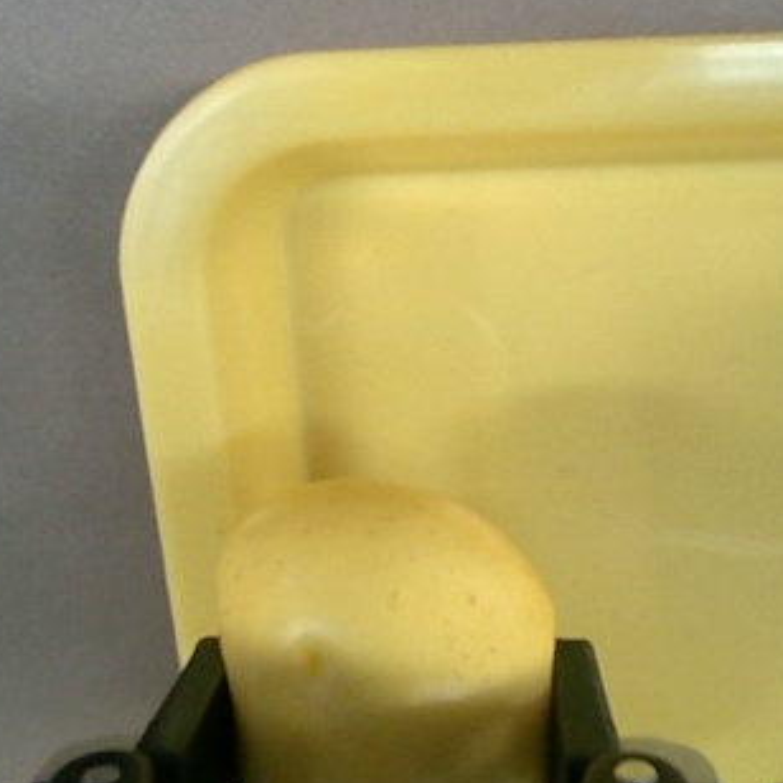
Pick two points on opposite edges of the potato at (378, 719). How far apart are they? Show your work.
Actual size ≈ 4.0 cm
Edge pixels: (237, 719), (547, 719)
Apparent size = 547 - 237 = 310 px
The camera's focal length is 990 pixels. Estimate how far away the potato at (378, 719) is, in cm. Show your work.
Distance = focal length × actual size / apparent size = 990 × 4.0 / 310 = 12.8 cm
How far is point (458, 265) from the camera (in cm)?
19.4
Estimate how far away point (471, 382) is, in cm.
20.1
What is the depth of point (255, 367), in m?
0.20
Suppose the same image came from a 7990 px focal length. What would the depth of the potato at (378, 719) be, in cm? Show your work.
Distance = focal length × actual size / apparent size = 7990 × 4.0 / 310 = 103.1 cm
